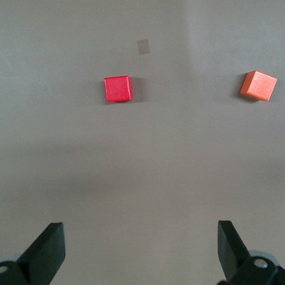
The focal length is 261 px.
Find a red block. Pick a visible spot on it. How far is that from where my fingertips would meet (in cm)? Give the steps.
Where the fingertips would meet: at (142, 226), depth ≈ 16.4 cm
Red block: at (117, 88), depth ≈ 52.6 cm
Forward = object depth − fingertip depth = 52.6 − 16.4 = 36.2 cm
Right of the fingertips ≈ -7.3 cm
Down from the fingertips ≈ -14.2 cm
Distance = √(forward² + right² + down²) = √(36.2² + (-7.3)² + (-14.2)²) = 39.6 cm
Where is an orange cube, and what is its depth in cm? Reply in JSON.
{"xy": [258, 85], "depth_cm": 52.6}
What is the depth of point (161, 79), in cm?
57.0
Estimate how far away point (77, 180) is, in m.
0.60
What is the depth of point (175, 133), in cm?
58.6
